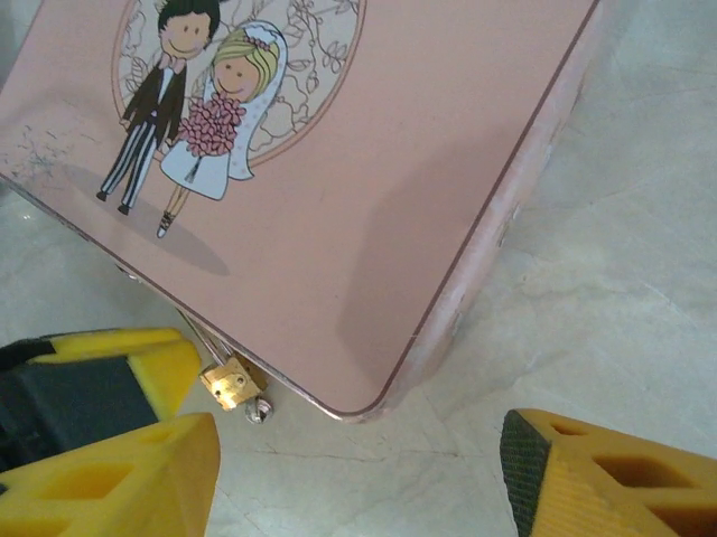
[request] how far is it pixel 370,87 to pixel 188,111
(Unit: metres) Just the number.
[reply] 0.076
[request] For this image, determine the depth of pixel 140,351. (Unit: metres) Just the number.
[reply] 0.186
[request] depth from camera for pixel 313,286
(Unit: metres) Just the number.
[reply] 0.147
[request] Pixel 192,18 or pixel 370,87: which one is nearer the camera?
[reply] pixel 370,87
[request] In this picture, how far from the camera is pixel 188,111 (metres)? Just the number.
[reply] 0.175
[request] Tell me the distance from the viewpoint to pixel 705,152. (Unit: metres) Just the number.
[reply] 0.186
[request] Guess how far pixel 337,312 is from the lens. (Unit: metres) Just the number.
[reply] 0.144
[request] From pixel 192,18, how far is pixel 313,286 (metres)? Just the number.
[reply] 0.126
